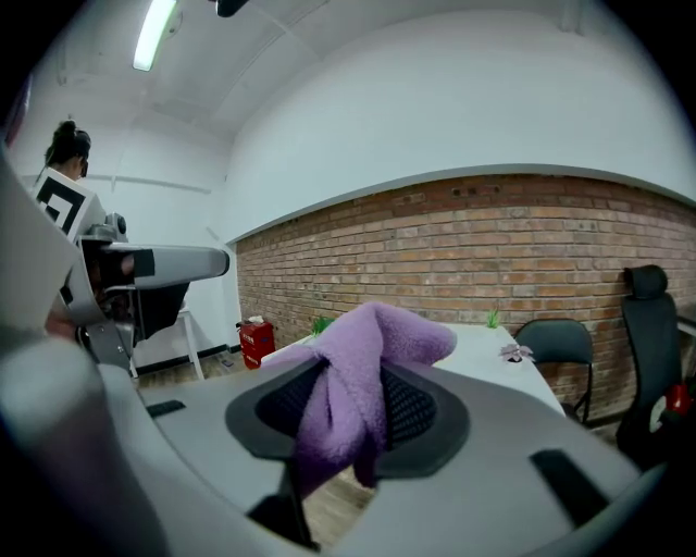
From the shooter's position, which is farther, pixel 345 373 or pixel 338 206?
pixel 338 206

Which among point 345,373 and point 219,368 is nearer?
point 345,373

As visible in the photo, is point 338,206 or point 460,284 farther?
point 338,206

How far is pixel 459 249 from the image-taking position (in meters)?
0.66

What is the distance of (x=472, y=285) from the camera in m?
0.63

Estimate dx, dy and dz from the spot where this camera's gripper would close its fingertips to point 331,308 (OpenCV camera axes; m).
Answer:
(-0.097, 0.170, 0.964)

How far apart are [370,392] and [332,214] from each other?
1.07 metres

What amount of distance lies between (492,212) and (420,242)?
36.6 centimetres

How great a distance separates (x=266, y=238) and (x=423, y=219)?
53.94 inches

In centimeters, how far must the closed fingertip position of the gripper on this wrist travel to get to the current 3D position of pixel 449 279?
75.8

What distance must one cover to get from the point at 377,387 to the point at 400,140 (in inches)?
36.26

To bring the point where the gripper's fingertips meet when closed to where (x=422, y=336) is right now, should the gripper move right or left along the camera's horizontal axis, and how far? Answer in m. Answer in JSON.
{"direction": "right", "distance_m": 0.060}

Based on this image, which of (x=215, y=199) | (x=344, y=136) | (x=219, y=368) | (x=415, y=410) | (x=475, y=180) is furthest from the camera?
(x=215, y=199)

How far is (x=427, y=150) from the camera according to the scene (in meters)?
0.57

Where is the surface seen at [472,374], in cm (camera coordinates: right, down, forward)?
(32.2, 25.7, 32.1)

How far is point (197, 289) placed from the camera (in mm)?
1645

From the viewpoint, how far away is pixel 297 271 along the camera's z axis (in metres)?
1.24

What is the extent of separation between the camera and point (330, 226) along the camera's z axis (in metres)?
1.05

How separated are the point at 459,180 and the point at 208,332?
2863 mm

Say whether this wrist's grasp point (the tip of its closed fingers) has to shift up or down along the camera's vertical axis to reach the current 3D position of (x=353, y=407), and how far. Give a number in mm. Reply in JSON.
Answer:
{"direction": "down", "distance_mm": 27}

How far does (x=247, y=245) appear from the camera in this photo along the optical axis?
173.3cm

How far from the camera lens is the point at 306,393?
3.33 inches

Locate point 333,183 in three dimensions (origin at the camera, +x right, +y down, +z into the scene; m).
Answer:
(-0.076, -0.513, 0.848)

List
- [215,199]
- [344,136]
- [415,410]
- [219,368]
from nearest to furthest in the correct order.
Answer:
[415,410]
[344,136]
[219,368]
[215,199]

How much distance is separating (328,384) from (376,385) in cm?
3.0

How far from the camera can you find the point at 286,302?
1339mm

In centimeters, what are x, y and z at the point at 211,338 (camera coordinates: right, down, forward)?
(-179.8, 85.2, 173.5)
